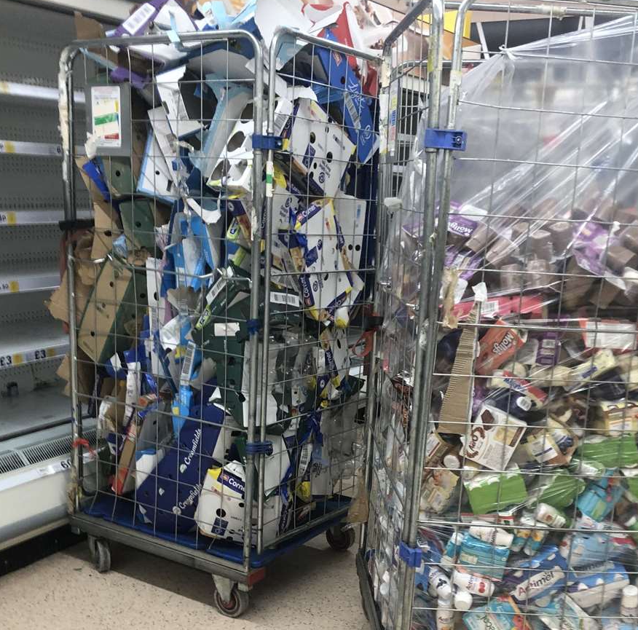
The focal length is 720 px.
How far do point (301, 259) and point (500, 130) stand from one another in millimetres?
909

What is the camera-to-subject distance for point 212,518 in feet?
8.13

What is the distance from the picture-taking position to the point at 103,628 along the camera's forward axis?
2.35 meters

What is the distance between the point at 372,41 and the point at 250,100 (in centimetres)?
70

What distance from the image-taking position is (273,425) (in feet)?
8.21

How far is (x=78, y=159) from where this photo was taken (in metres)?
2.65

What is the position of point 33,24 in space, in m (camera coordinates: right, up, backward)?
(-1.20, 1.22, -3.09)

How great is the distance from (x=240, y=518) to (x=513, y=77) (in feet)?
5.35

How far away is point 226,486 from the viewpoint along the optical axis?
2433mm

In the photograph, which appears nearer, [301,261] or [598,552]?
[598,552]

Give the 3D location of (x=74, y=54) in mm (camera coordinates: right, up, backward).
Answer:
(-866, 922, -2606)

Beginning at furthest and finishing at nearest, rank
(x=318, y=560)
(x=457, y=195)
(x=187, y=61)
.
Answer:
(x=318, y=560)
(x=187, y=61)
(x=457, y=195)

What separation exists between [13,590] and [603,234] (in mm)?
2289

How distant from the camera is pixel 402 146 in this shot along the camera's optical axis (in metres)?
2.17

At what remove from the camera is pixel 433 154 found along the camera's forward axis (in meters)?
1.67

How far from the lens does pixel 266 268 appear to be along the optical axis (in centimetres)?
225

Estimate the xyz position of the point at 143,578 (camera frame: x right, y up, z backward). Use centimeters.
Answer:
(-65, -99, -268)

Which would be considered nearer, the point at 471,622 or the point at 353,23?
the point at 471,622

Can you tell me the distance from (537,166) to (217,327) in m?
1.16

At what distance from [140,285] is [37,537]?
3.47ft

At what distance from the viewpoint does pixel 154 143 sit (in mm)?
2482

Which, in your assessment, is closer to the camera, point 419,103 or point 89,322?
point 419,103

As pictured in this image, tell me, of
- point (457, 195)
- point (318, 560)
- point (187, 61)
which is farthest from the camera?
point (318, 560)
